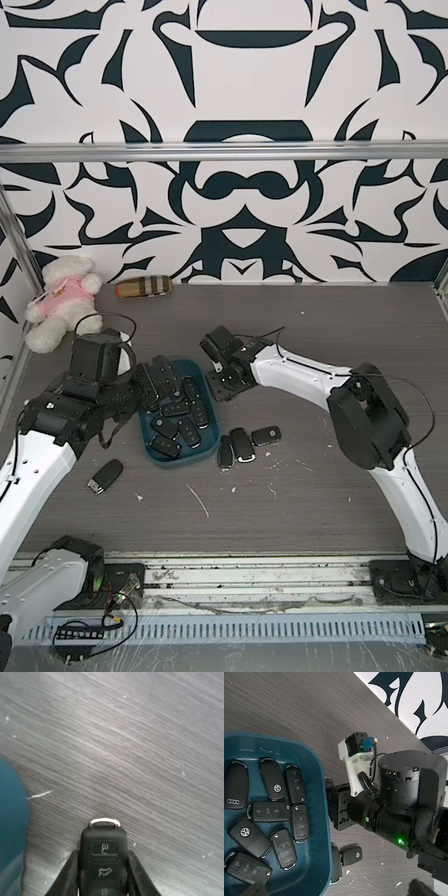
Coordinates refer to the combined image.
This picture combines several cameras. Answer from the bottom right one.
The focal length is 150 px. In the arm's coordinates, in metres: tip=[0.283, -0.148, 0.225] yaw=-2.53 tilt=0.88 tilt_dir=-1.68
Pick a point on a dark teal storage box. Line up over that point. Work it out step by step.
Dark teal storage box: pixel (292, 886)
Where the gripper would land: (259, 854)
Offset right in the image ≈ 0.060 m
Offset up in the image ≈ -0.059 m
Image right, in the arm's axes = (cos(yaw), sin(yaw)) = (cos(-2.53), sin(-2.53)) = (-0.819, -0.574)
Image up, in the arm's axes = (-sin(yaw), cos(yaw)) = (0.574, -0.819)
Move = offset right · image right + offset up · image up = 0.060 · (-0.819, -0.574) + (-0.059) · (0.574, -0.819) = (-0.083, 0.014) m
Goal = tip + move = (0.283, -0.148) + (-0.083, 0.014) = (0.200, -0.134) m
Distance to move = √((-0.083)² + 0.014²) = 0.084 m
Already lined up (within 0.02 m)? 0.084 ≥ 0.02, so no
